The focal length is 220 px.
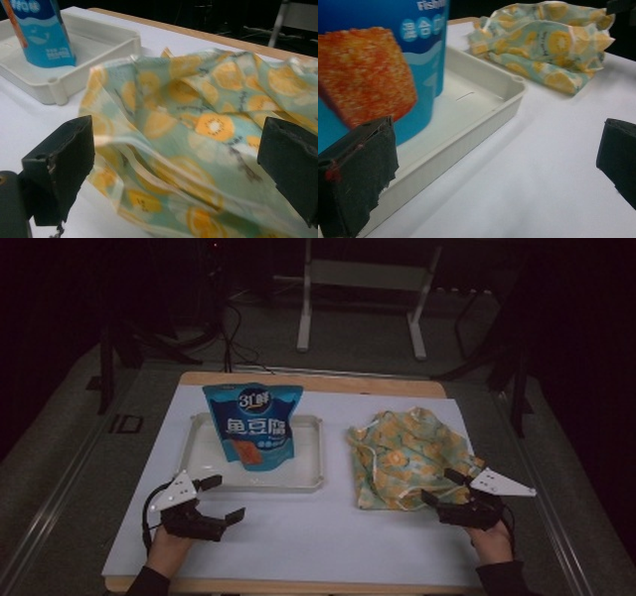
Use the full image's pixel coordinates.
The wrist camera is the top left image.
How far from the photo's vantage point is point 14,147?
240 millimetres

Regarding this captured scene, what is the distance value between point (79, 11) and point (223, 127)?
57.4 cm

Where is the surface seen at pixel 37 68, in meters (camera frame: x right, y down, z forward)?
(-0.213, -0.088, 0.372)

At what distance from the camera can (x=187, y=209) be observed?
16.9cm

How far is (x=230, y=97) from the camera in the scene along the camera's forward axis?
26.2 centimetres

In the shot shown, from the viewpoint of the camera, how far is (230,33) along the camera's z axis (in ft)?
6.497

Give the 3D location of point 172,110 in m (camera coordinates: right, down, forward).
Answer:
(0.017, -0.010, 0.270)

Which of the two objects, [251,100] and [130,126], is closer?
[130,126]

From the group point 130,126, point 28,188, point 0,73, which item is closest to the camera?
point 28,188

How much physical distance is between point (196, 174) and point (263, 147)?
4.8 centimetres

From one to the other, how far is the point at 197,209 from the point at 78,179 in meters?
0.117

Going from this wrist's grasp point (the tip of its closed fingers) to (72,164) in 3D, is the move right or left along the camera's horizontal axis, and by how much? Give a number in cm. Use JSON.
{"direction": "left", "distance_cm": 3.6}

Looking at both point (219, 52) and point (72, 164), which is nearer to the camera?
point (72, 164)

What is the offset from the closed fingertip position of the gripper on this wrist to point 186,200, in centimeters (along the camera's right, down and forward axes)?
(1.4, 5.6, 5.2)

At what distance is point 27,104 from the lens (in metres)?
0.298

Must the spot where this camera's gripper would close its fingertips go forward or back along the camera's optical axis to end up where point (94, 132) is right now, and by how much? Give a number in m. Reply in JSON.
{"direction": "forward", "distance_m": 0.029}

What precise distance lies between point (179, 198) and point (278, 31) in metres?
1.694

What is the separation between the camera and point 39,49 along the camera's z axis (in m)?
0.346

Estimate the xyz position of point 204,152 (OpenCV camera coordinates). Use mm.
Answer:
(28, 21, 134)

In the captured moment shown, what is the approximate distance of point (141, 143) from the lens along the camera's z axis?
0.435 ft

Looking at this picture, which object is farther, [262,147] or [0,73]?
[0,73]

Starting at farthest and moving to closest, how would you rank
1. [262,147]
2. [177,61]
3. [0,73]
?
1. [0,73]
2. [177,61]
3. [262,147]

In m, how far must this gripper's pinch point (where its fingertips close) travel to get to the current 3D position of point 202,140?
0.034

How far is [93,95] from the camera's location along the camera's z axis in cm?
16.7

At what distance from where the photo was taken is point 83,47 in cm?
43.0

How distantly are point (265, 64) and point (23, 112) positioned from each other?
0.328 m
